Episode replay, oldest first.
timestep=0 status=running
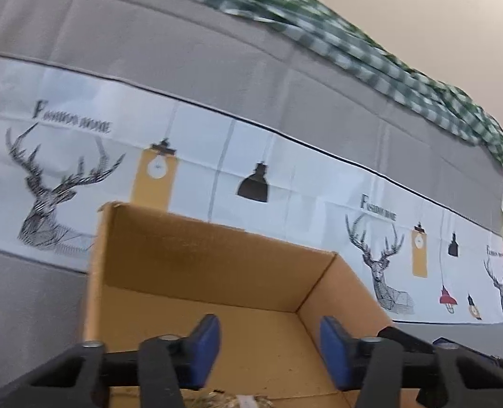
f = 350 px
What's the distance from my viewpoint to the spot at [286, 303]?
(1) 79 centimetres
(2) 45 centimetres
(2)
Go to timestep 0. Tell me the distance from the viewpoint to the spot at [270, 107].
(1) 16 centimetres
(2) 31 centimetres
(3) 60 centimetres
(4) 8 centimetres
(3)
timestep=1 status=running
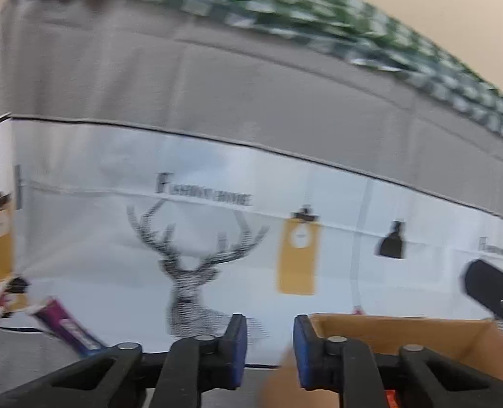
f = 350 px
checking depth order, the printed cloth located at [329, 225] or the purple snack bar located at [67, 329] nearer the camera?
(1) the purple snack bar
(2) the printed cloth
(1)
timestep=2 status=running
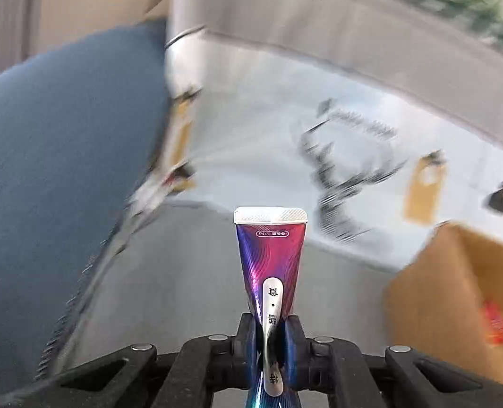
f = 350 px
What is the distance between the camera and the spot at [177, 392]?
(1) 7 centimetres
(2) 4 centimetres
(1)
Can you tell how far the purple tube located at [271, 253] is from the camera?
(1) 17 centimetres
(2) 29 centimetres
(1)
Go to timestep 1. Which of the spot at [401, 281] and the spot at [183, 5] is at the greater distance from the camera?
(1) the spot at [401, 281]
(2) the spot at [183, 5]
(1)
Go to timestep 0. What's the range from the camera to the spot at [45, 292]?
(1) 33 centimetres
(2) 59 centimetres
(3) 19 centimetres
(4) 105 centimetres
(1)
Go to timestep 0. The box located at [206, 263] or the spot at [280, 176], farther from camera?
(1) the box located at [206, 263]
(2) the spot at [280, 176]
(2)
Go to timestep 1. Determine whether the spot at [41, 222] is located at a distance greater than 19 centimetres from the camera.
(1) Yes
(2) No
(1)
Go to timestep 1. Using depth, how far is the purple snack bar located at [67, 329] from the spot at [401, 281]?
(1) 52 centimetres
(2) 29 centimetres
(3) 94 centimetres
(1)
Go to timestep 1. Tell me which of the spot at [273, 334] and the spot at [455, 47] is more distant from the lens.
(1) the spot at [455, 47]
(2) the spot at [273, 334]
(1)
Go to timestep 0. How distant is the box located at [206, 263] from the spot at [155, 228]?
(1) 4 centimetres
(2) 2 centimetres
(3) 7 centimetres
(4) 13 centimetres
(3)
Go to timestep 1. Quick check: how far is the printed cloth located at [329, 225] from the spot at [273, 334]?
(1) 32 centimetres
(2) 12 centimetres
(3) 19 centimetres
(3)
